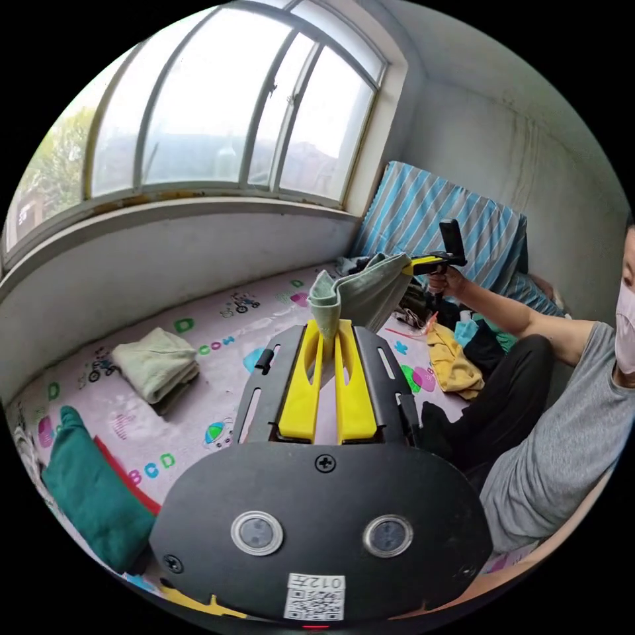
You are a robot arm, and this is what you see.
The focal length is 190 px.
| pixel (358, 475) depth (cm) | 4 |
